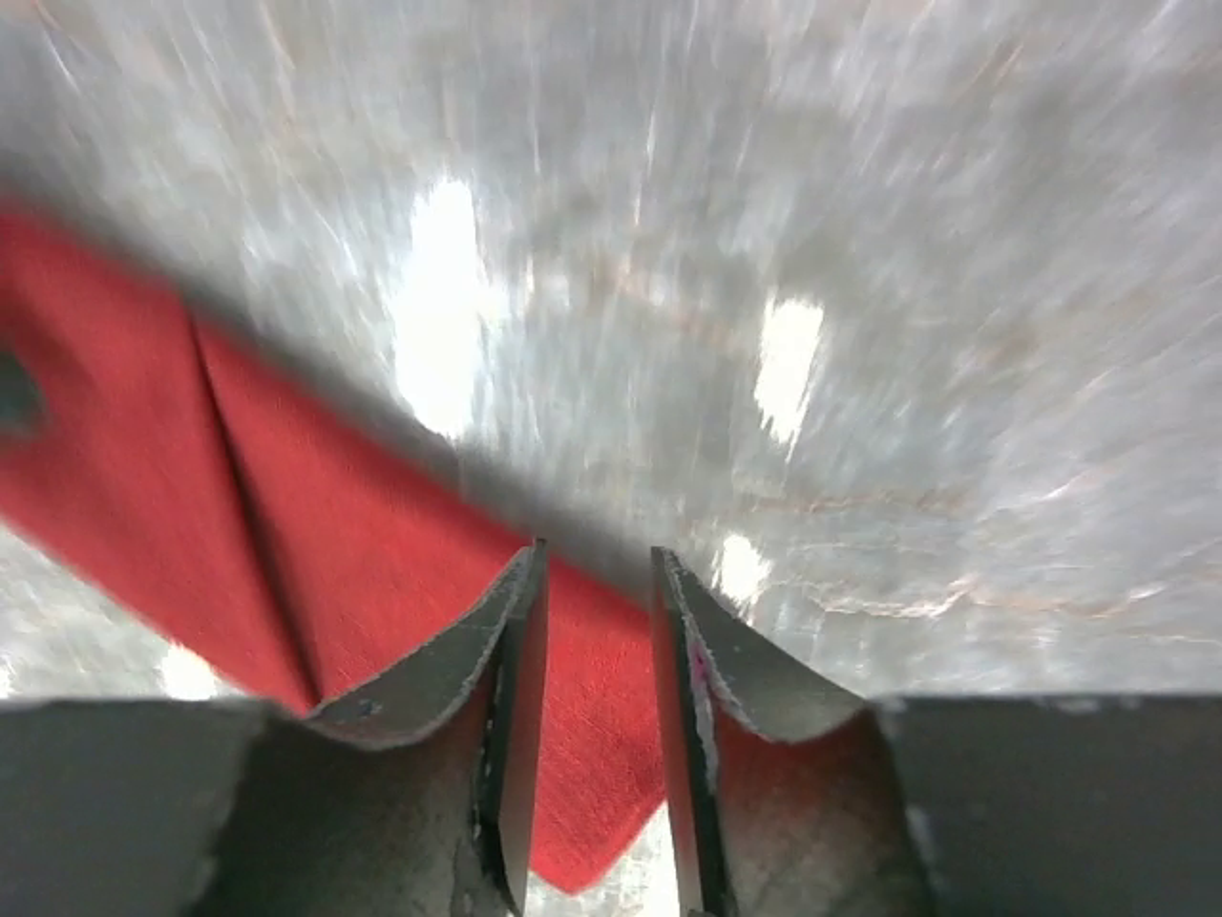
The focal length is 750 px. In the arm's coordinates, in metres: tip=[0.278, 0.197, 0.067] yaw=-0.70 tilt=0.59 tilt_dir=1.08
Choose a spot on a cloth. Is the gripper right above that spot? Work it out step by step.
Cloth: pixel (184, 478)
Spot straight below the gripper: (628, 474)
Gap right in the image ≈ -0.119 m
Gap up in the image ≈ 0.000 m
Image right, in the arm's axes = (cos(yaw), sin(yaw)) = (cos(-0.70), sin(-0.70)) = (0.765, -0.644)
Image up, in the arm's axes = (-sin(yaw), cos(yaw)) = (0.644, 0.765)
Move = gap right × image right + gap up × image up = -0.119 × (0.765, -0.644) + 0.000 × (0.644, 0.765) = (-0.091, 0.077) m
Target = tip + move = (0.278, 0.197) + (-0.091, 0.077) = (0.187, 0.274) m
Distance to move = √((-0.091)² + 0.077²) = 0.119 m
Lined up (within 0.02 m)? 0.119 ≥ 0.02, so no
